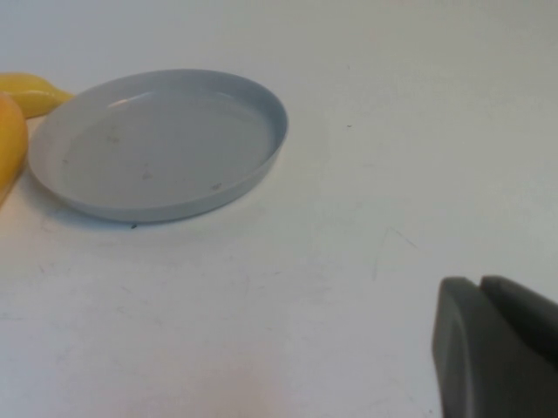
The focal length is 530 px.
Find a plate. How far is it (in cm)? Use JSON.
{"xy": [159, 145], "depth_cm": 41.8}
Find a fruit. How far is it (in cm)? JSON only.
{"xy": [31, 91], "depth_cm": 44.1}
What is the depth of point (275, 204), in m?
0.367
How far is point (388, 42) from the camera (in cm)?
56.8
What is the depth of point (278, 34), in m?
0.592
